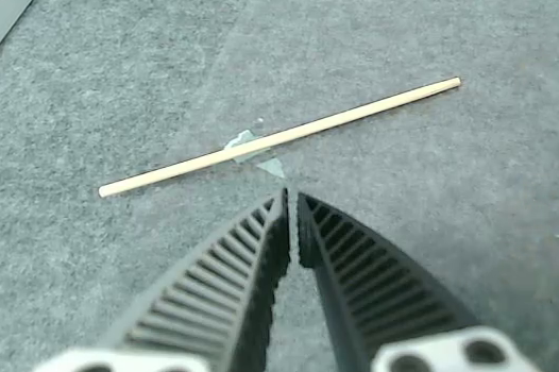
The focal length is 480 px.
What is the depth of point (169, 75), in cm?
28.1
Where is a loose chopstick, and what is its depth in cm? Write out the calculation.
Pixel: (275, 136)
Endpoints: (99, 193), (460, 81)
Span in the image = sqrt((460 - 99)^2 + (193 - 81)^2) = 378 px
Physical span ≈ 19.3 cm
Depth = focal length * physical span / span in the image = 480 * 19.3 / 378 = 24.5 cm
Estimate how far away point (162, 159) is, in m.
0.25
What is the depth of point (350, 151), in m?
0.24
